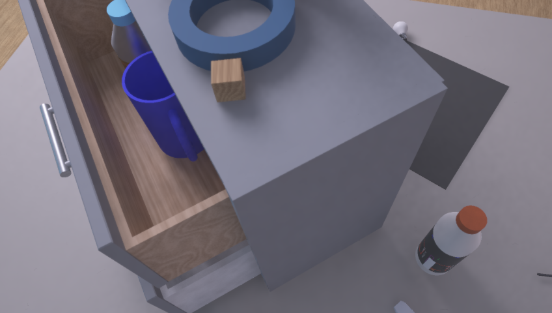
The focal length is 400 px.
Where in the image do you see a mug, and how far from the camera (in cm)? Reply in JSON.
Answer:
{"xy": [160, 111], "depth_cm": 41.5}

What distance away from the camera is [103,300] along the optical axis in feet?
1.969

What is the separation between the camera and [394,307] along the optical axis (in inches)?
22.07

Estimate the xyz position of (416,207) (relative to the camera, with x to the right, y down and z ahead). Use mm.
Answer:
(222, 81, 637)

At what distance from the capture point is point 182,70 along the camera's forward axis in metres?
0.360

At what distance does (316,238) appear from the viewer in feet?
1.602

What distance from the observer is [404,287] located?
1.903ft

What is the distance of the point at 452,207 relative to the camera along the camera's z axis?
0.633 m

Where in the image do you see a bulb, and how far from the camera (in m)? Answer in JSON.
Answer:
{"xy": [401, 29], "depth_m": 0.791}

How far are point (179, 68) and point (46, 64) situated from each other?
0.147 metres

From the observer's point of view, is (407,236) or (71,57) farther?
(407,236)

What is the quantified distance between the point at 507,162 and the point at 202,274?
52.2 centimetres

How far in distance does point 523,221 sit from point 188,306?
511 millimetres

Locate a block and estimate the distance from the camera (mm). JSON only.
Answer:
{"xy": [228, 80], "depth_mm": 319}

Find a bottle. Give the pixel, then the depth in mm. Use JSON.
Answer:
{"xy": [451, 240], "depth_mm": 482}

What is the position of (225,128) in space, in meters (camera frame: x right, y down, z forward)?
(-0.041, -0.022, 0.326)

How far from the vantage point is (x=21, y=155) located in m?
0.738

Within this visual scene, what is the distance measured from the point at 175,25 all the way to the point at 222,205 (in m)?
0.163

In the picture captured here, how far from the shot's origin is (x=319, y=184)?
13.95 inches

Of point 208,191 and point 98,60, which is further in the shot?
point 98,60

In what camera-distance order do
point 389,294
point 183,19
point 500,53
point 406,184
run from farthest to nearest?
point 500,53
point 406,184
point 389,294
point 183,19
